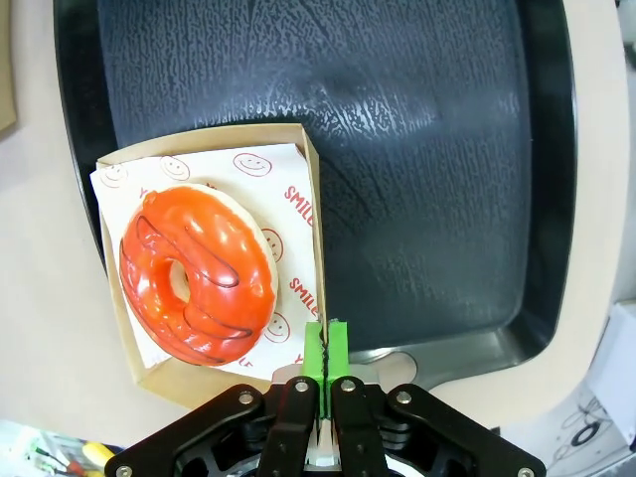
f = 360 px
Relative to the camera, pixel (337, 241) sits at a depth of 0.21 metres.
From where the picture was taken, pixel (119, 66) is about 0.17 metres away.
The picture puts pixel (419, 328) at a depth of 0.24 metres.
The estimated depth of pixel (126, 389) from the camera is 0.28 metres.
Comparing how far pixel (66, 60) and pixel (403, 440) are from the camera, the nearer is pixel (403, 440).
